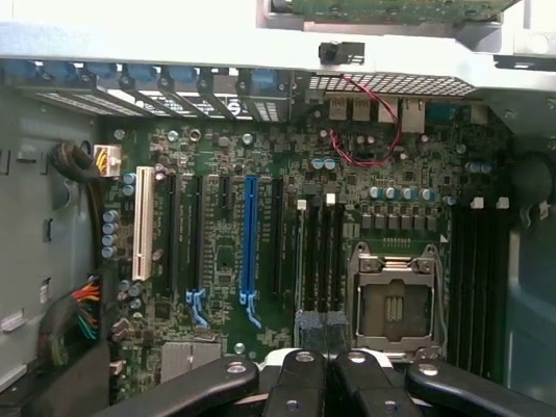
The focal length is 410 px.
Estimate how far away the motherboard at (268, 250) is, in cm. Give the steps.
Physical span ≈ 27.5 cm
Edge pixels: (106, 259), (451, 240)
Span in the image = √((451 − 106)² + (259 − 240)²) = 346 px
Distance from the camera = focal length × physical span ÷ span in the image = 410 × 27.5 ÷ 346 = 32.6 cm
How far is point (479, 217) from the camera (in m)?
0.329
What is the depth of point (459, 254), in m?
0.330
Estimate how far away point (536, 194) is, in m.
0.300
